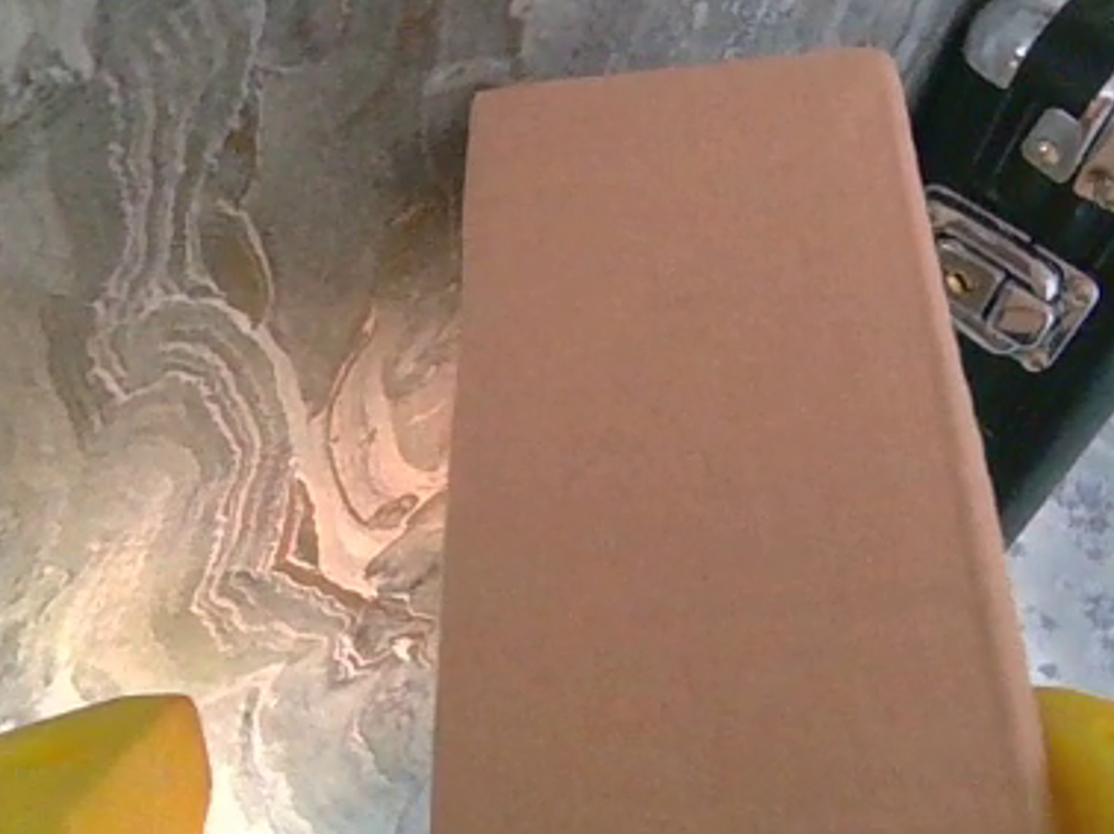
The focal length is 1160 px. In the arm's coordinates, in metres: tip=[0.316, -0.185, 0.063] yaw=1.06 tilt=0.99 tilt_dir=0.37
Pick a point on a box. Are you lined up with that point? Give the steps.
Box: pixel (744, 782)
Where the gripper would land, going straight down: (193, 402)
Error right in the image ≈ 0.003 m
Error up in the image ≈ 0.018 m (measured in the arm's xy plane; from this camera angle, the point appears below the landing spot)
Image right, in the arm's axes = (cos(yaw), sin(yaw)) = (cos(1.06), sin(1.06)) = (0.489, 0.872)
Image up, in the arm's axes = (-sin(yaw), cos(yaw)) = (-0.872, 0.489)
Move = error right × image right + error up × image up = 0.003 × (0.489, 0.872) + 0.018 × (-0.872, 0.489) = (-0.014, 0.011) m
Goal = tip + move = (0.316, -0.185) + (-0.014, 0.011) = (0.302, -0.174) m
Distance to move = √((-0.014)² + 0.011²) = 0.018 m
Lined up (within 0.02 m)? 0.018 < 0.02, so yes
